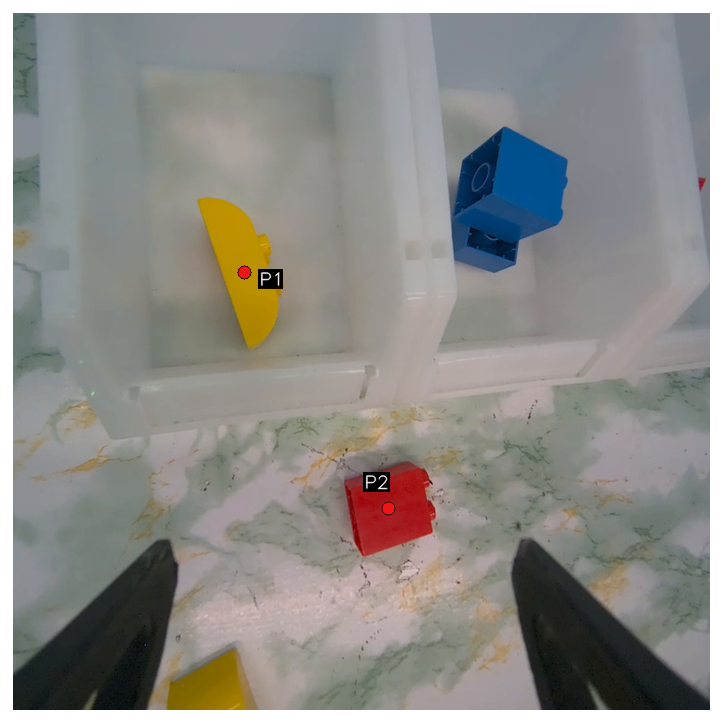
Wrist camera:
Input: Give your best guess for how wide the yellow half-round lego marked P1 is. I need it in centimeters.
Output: 2.1
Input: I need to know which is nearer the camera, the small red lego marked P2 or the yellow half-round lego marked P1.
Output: yellow half-round lego
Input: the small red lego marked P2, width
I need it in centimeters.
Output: 4.1
